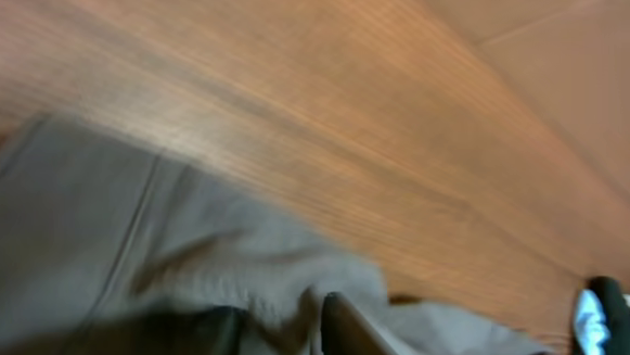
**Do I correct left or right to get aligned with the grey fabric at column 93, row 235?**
Left

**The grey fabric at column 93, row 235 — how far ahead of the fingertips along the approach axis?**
5.6 cm

